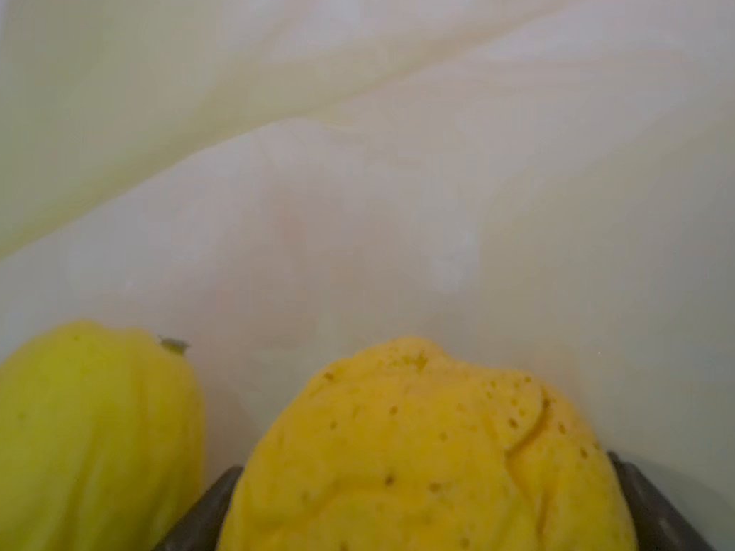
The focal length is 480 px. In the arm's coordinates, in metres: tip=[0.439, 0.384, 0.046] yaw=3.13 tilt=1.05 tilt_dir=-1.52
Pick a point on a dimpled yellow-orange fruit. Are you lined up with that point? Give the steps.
Dimpled yellow-orange fruit: pixel (425, 535)
Going straight down, the gripper lands at: (421, 494)
Offset right in the picture ≈ 0.003 m
Offset up in the picture ≈ -0.007 m
Picture right, in the arm's axes = (cos(yaw), sin(yaw)) = (cos(3.13), sin(3.13)) = (-1.000, 0.012)
Picture up, in the arm's axes = (-sin(yaw), cos(yaw)) = (-0.012, -1.000)
Move = offset right × picture right + offset up × picture up = 0.003 × (-1.000, 0.012) + (-0.007) × (-0.012, -1.000) = (-0.003, 0.007) m
Goal = tip + move = (0.439, 0.384) + (-0.003, 0.007) = (0.436, 0.391) m
Distance to move = √((-0.003)² + 0.007²) = 0.008 m
Lined up (within 0.02 m)? 0.008 < 0.02, so yes
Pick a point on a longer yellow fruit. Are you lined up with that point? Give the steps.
Longer yellow fruit: pixel (35, 477)
Going straight down, the gripper lands at: (421, 494)
Offset right in the picture ≈ -0.067 m
Offset up in the picture ≈ 0.001 m
Picture right, in the arm's axes = (cos(yaw), sin(yaw)) = (cos(3.13), sin(3.13)) = (-1.000, 0.012)
Picture up, in the arm's axes = (-sin(yaw), cos(yaw)) = (-0.012, -1.000)
Move = offset right × picture right + offset up × picture up = -0.067 × (-1.000, 0.012) + 0.001 × (-0.012, -1.000) = (0.067, -0.002) m
Goal = tip + move = (0.439, 0.384) + (0.067, -0.002) = (0.506, 0.382) m
Distance to move = √(0.067² + (-0.002)²) = 0.067 m
Lined up (within 0.02 m)? 0.067 ≥ 0.02, so no
